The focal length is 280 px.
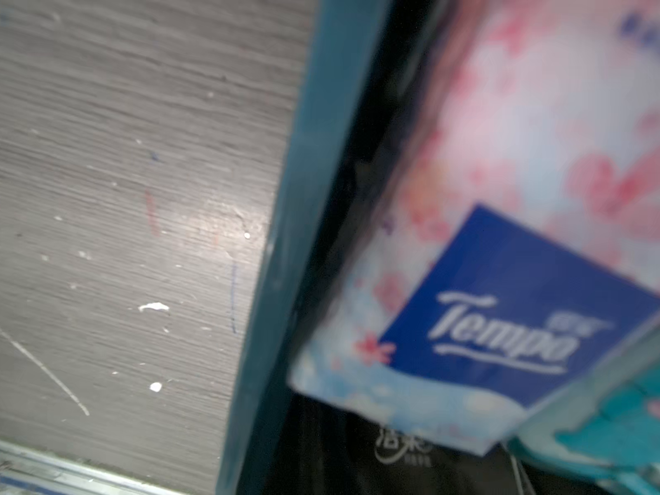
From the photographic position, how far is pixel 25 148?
103 mm

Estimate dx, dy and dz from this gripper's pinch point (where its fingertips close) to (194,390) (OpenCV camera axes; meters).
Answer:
(-0.078, 0.028, 0.067)

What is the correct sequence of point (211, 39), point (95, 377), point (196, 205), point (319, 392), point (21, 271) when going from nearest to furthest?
point (319, 392) → point (211, 39) → point (196, 205) → point (21, 271) → point (95, 377)

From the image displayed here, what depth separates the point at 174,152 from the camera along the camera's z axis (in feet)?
0.33

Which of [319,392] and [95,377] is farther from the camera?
[95,377]

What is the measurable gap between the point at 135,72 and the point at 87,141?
3.4cm

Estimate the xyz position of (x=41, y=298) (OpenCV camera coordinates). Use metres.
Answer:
(-0.152, 0.025, 0.139)

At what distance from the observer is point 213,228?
11.2 centimetres

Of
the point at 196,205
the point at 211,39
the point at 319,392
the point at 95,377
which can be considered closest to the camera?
the point at 319,392

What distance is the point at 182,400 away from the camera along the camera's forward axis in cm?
16.7

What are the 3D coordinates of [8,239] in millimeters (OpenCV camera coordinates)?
(-152, -4, 123)

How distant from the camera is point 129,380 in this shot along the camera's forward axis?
0.16m

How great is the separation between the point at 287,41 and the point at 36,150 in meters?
0.11

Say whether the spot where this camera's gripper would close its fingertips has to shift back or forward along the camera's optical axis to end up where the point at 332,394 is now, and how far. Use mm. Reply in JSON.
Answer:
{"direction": "back", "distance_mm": 42}

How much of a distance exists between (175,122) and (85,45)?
3.3 centimetres

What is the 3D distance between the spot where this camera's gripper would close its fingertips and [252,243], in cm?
6.3

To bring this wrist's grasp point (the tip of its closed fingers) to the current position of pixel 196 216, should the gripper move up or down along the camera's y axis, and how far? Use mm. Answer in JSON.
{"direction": "up", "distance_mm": 63}

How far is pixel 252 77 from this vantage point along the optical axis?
0.284 feet

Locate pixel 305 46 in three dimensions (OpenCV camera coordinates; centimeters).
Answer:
(-0.7, -5.5, 8.2)

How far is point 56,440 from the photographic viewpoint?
209 mm

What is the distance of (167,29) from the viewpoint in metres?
0.08

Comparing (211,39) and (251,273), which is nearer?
(211,39)

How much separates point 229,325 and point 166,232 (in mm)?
50

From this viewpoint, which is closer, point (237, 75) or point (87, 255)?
point (237, 75)

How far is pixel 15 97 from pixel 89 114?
28mm

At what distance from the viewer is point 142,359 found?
0.502 feet
